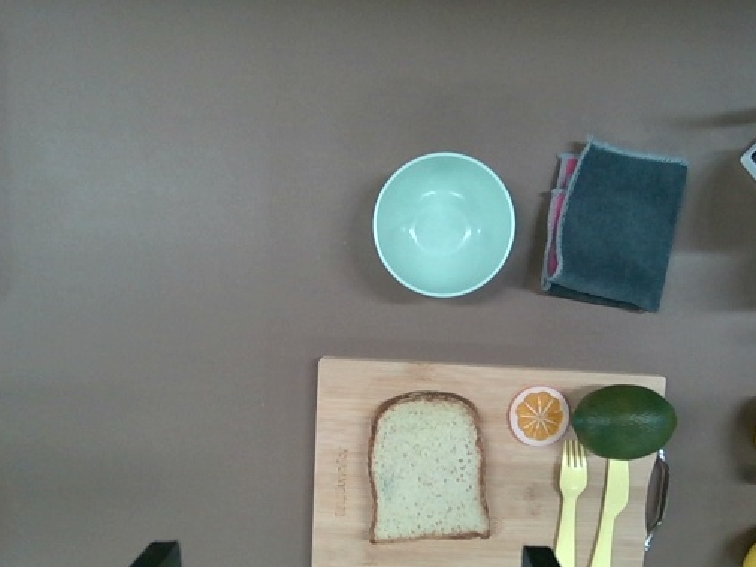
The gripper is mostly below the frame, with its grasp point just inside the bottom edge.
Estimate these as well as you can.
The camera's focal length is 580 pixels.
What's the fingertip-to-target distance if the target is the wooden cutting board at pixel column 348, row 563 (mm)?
438 mm
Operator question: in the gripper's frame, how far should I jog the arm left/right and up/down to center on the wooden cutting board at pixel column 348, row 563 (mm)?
31 mm left and 198 mm down
